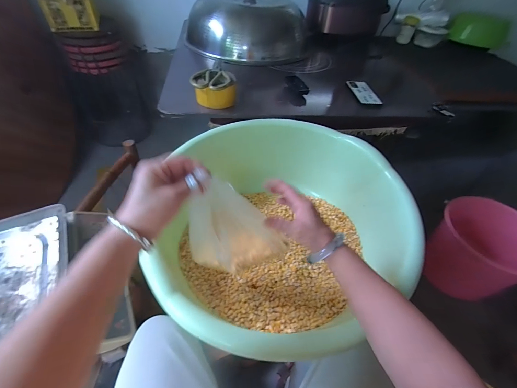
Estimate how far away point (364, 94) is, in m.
0.86
